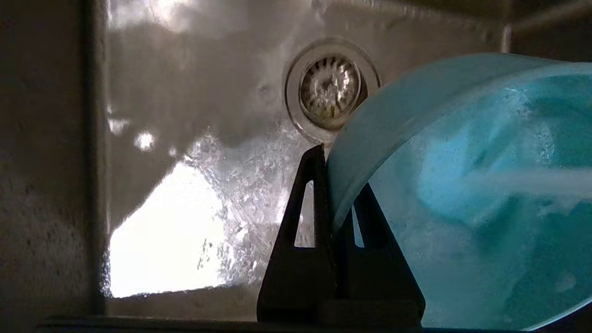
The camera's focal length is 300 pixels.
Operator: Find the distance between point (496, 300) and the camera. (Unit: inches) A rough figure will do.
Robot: 6 in
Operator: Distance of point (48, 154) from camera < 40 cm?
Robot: yes
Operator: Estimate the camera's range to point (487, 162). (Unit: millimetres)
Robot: 156 mm
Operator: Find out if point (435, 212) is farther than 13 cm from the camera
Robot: yes
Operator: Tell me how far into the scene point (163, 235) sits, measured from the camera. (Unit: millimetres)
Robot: 302 mm
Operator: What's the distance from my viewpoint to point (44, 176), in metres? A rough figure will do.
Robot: 0.21 m
